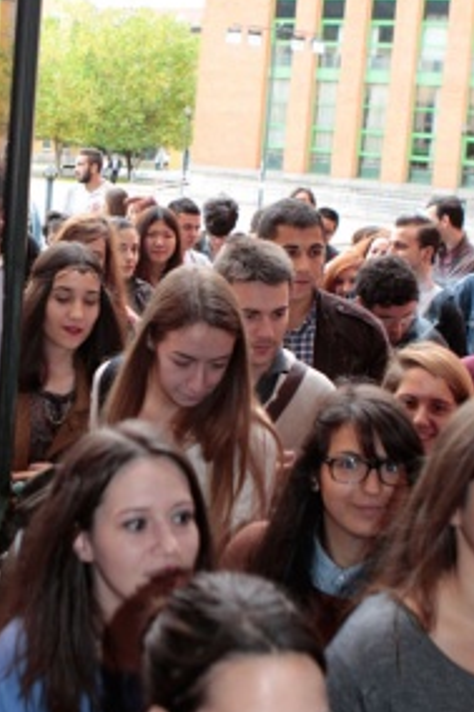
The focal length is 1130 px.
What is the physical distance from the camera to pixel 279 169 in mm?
44161

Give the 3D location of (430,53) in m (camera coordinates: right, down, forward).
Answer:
(7.14, -11.19, 41.70)

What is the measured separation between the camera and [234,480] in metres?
2.91

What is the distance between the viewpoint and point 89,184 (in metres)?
10.7

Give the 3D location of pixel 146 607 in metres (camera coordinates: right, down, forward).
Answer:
(-0.15, 0.40, 1.84)

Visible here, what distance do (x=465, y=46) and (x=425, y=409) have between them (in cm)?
4032

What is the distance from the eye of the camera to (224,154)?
4558cm

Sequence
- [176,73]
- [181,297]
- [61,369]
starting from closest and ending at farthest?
[181,297]
[61,369]
[176,73]

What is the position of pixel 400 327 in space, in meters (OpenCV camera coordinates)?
(0.68, -0.13, 4.84)

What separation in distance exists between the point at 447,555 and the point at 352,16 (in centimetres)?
4243

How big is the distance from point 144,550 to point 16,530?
0.90 meters

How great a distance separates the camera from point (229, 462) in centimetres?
292

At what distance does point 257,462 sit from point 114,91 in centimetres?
4716

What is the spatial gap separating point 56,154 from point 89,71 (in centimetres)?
758

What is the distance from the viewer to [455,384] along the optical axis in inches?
129

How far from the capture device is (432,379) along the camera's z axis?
3248mm

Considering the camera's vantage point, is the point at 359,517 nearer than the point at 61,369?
Yes

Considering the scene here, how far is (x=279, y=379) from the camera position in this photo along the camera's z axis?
350 centimetres

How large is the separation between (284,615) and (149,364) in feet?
5.49

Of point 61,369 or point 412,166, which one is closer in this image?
point 61,369

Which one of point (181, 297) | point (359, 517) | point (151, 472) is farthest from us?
point (181, 297)

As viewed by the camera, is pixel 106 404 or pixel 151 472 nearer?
pixel 151 472

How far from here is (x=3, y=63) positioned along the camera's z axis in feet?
7.91
